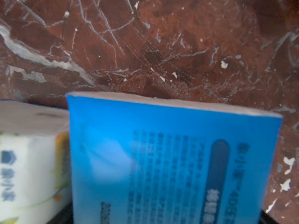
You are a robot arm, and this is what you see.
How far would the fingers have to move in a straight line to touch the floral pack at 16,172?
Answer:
7.9 centimeters.
